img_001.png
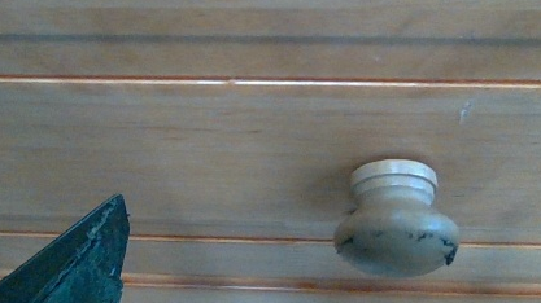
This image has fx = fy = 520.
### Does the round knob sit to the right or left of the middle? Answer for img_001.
right

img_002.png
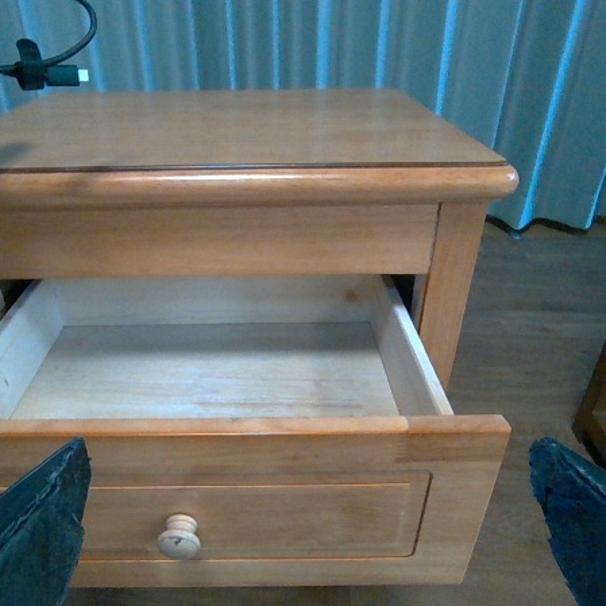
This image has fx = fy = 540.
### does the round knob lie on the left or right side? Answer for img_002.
left

